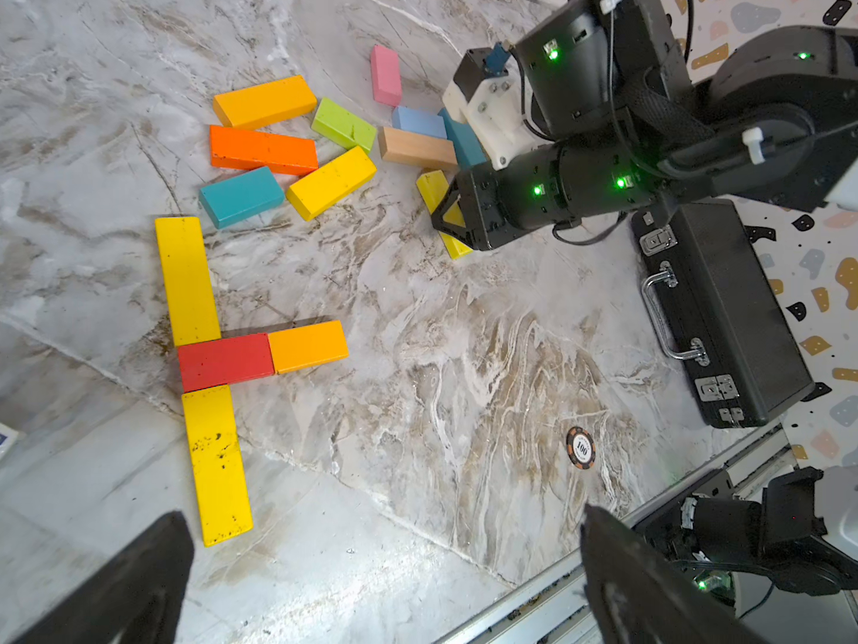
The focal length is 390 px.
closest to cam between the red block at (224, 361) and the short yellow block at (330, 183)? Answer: red block
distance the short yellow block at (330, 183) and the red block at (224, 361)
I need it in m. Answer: 0.172
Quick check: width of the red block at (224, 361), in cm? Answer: 3.0
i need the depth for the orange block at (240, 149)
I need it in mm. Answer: 327
